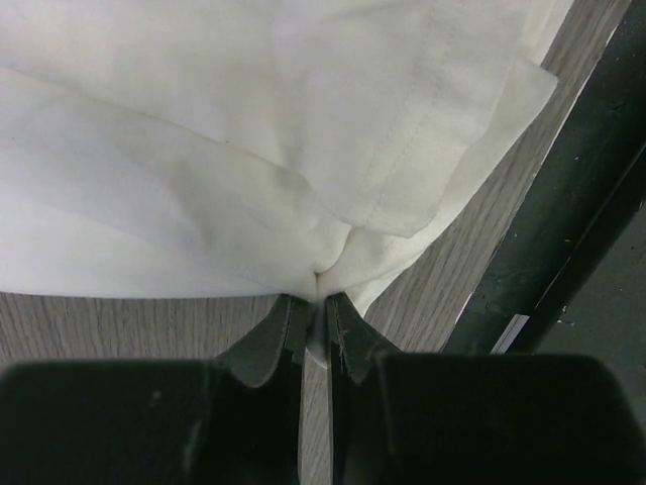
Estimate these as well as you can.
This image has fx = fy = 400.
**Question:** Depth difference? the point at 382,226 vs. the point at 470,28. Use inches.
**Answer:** 0.9

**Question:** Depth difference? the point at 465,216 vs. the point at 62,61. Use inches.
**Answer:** 1.7

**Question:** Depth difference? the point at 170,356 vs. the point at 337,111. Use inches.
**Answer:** 2.9

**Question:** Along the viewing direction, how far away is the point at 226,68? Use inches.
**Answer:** 3.7

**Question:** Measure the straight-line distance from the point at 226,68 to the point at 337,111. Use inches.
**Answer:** 1.1

